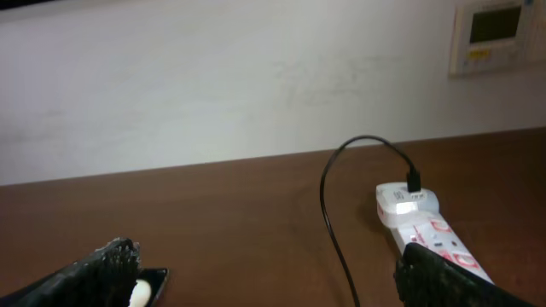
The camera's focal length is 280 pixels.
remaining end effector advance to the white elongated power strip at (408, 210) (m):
0.21
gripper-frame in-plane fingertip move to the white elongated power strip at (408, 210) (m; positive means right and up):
[0.17, -0.13]
